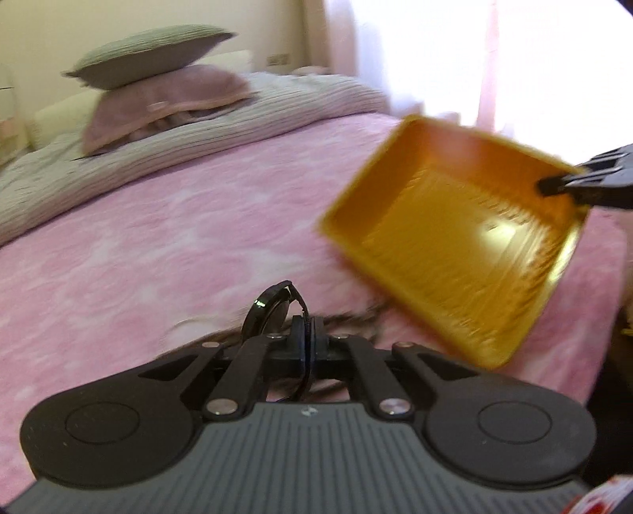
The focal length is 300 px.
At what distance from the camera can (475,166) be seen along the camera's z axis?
1.020 ft

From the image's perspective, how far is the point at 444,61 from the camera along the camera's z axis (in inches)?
42.09

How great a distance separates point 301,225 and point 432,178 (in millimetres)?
198

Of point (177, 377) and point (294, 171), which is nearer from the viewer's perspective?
point (177, 377)

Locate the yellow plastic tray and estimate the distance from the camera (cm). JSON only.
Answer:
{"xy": [455, 257], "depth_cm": 30.1}

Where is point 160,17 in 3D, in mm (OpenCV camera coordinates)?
(-949, -1488, 1256)

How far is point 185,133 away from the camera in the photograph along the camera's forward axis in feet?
2.06

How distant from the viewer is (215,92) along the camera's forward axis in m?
0.67

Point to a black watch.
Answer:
[267,314]

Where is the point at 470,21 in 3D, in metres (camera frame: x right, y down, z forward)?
(0.698, -0.984, 0.830)

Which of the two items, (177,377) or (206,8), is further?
(206,8)

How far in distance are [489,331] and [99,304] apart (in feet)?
1.50

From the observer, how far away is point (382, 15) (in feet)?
3.93

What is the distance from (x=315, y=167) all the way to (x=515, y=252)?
426mm

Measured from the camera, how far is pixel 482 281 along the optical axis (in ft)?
0.88

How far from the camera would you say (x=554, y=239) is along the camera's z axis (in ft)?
0.77

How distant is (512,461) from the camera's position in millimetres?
35

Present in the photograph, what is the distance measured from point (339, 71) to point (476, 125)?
1017 mm

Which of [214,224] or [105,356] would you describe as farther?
[214,224]
